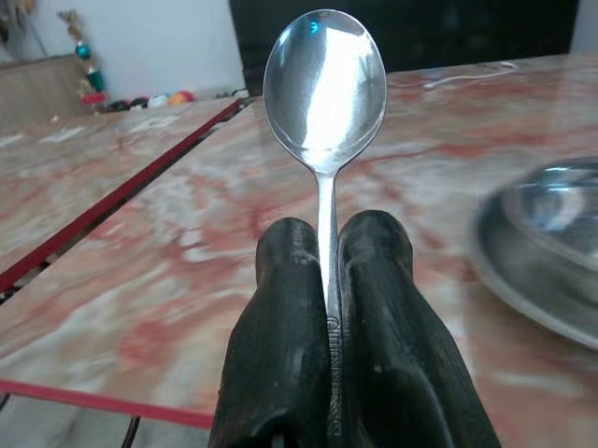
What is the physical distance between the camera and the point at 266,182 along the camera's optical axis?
0.417 meters

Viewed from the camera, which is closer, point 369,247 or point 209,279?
point 369,247

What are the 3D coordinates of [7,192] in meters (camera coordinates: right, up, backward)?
(-0.433, 0.047, -0.552)

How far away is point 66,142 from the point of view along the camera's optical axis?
787 millimetres

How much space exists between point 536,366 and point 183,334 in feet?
0.640

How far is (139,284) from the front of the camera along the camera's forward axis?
0.962 ft

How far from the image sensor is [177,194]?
43.1cm

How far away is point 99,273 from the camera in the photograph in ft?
1.037

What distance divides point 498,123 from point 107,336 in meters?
0.475

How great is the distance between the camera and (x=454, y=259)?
0.821 feet

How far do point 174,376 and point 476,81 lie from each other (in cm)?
68.1

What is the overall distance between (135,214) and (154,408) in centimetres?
25.8

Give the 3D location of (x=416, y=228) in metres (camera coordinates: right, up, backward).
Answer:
(0.089, -0.003, -0.294)

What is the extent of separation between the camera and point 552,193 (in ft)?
0.764

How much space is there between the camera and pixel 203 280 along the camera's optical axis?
0.927ft

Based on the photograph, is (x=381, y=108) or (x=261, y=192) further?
(x=261, y=192)

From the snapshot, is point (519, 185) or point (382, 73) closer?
point (382, 73)

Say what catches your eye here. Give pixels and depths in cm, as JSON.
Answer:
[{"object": "shiny metal spoon", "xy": [324, 89], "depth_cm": 12.1}]
